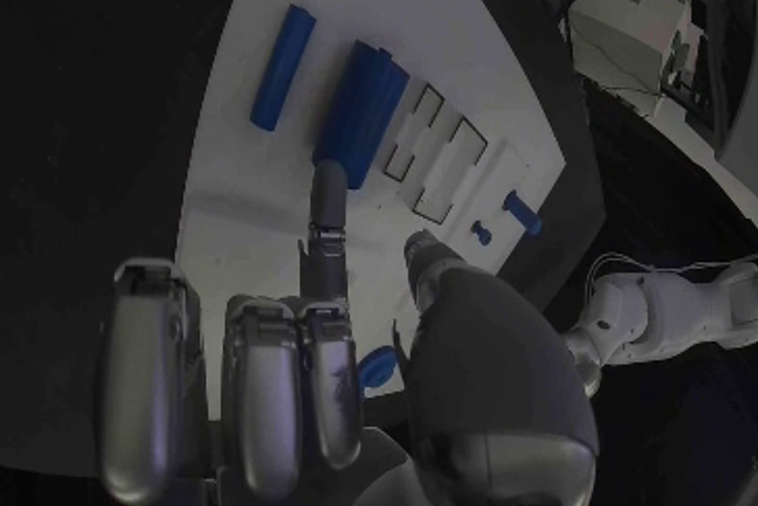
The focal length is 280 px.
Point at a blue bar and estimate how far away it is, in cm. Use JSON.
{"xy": [298, 26], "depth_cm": 11.2}
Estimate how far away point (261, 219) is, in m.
0.176
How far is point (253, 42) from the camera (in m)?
0.118
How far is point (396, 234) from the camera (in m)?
0.240
